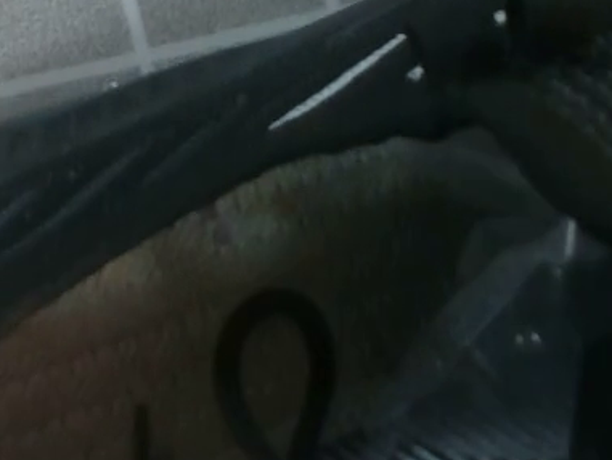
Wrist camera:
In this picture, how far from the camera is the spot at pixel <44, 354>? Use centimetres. 18.8 cm
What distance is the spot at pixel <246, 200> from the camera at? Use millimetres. 189 mm
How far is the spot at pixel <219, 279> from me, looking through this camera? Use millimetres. 192 mm
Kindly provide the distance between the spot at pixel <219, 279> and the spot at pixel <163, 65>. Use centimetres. 4.3 cm
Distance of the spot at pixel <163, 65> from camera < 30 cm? yes
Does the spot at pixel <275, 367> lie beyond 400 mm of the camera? no
